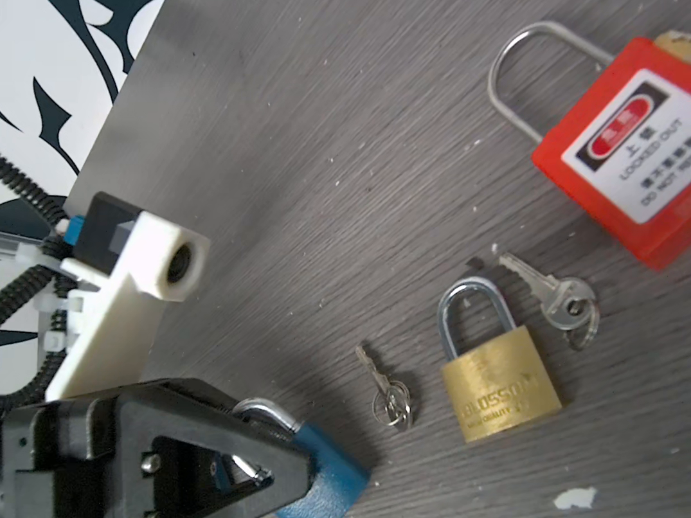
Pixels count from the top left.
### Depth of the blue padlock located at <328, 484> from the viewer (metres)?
0.165 metres

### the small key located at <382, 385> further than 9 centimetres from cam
Yes

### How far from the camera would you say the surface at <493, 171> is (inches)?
6.7 inches

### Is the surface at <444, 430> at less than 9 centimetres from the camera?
No

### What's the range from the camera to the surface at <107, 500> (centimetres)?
16.1 centimetres

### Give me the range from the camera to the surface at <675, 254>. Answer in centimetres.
11.8 centimetres

